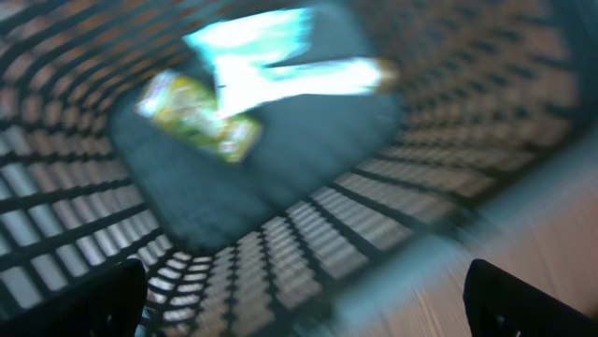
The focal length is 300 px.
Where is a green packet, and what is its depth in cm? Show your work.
Pixel: (177, 103)
Edges: (186, 141), (212, 93)
Size in pixels = √((212 - 186)² + (141 - 93)²) = 55 px
True size ≈ 6.7 cm
Depth = focal length × true size / size in pixels = 300 × 6.7 / 55 = 36.5 cm
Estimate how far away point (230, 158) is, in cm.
36.4
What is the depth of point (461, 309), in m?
0.088
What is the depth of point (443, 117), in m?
0.342
